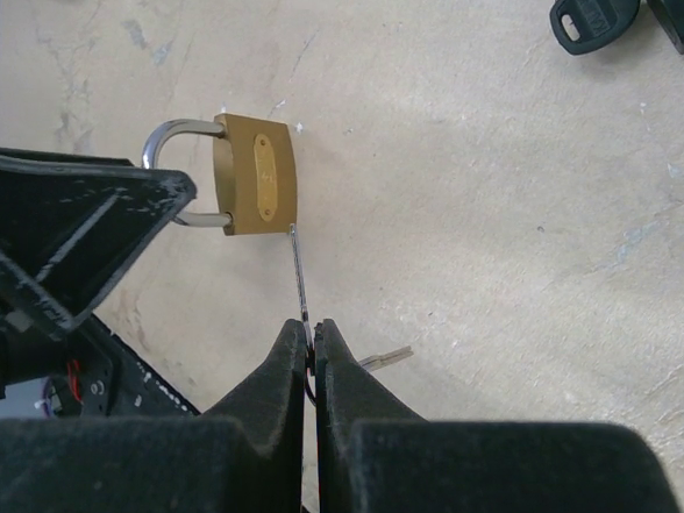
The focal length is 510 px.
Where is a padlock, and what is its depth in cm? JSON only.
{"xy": [254, 147], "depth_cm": 28.1}
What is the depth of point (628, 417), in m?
0.21
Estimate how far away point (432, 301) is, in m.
0.26
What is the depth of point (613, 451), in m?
0.03
